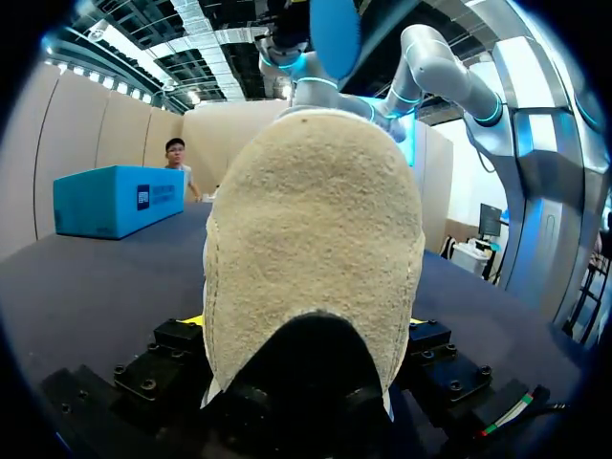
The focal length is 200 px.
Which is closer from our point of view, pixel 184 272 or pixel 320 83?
pixel 184 272

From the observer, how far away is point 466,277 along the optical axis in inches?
9.74

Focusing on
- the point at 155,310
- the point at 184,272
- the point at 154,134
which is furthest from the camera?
the point at 154,134

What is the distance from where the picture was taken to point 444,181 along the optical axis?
2313 mm

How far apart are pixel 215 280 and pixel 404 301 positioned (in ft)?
0.194

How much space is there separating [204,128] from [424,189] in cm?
291.7

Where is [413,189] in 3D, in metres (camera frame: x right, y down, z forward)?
(0.038, -0.015, 0.061)

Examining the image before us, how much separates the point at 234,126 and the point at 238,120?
0.314 feet

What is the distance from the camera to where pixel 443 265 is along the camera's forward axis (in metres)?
0.302

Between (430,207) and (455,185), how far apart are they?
81.6 centimetres

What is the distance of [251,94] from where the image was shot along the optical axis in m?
4.705

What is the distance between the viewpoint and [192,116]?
209.7 centimetres

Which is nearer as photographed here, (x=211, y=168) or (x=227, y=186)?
(x=227, y=186)

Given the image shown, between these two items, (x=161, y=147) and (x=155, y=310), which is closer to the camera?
(x=155, y=310)

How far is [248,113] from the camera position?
2043mm

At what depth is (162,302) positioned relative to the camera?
14.3 centimetres

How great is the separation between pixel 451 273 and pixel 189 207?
0.799 m

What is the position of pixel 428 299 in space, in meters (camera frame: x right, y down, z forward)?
(0.141, 0.074, 0.189)

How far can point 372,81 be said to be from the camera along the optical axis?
4364 millimetres

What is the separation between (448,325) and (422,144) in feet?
8.697

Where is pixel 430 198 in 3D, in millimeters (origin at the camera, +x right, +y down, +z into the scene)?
(1680, -477, 2274)

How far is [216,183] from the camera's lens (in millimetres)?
2217

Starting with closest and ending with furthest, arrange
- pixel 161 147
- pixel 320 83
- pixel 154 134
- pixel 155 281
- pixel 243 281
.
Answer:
pixel 243 281
pixel 155 281
pixel 320 83
pixel 154 134
pixel 161 147
